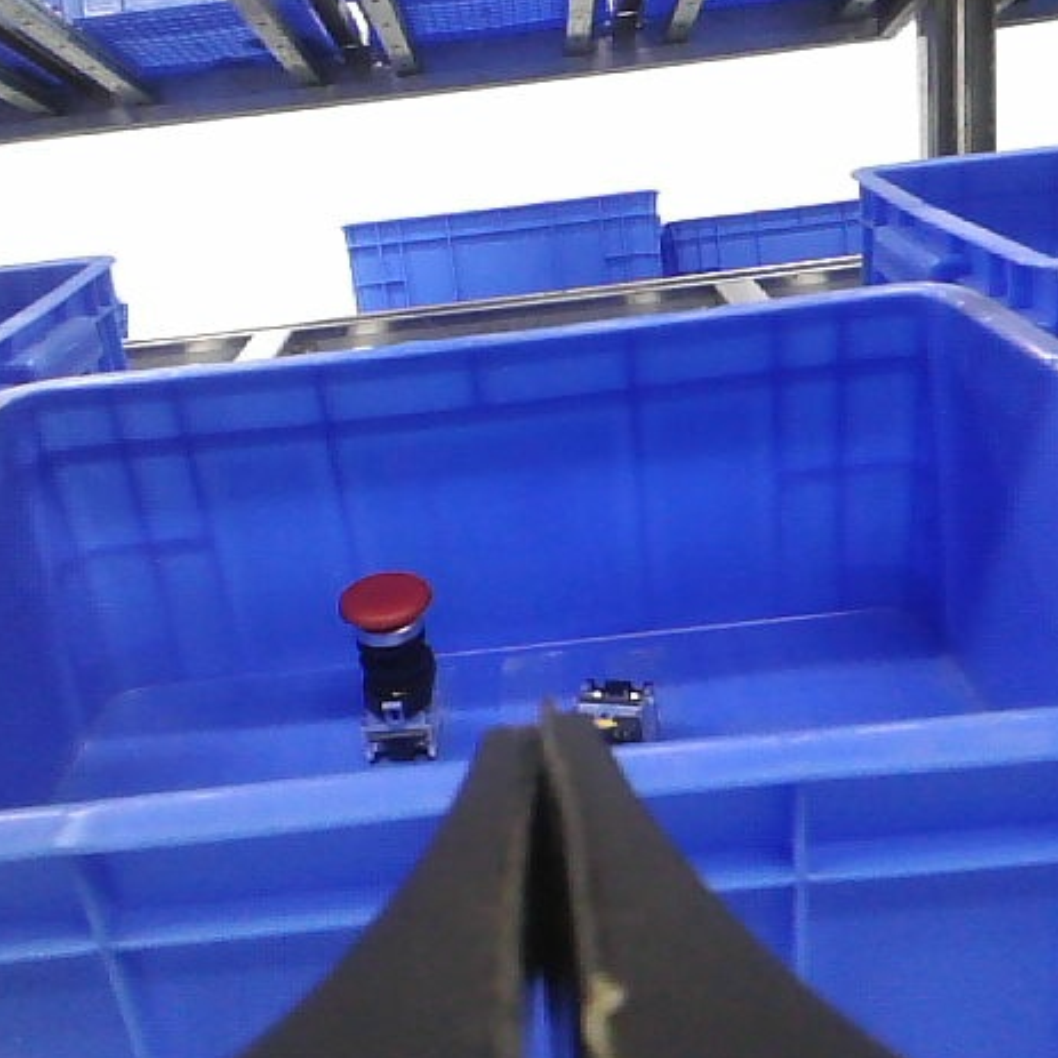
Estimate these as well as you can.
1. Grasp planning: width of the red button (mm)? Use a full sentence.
The red button measures 39 millimeters across.
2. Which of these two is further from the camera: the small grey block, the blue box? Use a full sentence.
For the small grey block versus the blue box, the deeper object is the small grey block.
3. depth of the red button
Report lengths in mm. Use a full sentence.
The estimated depth of the red button from the camera is 462 millimeters.
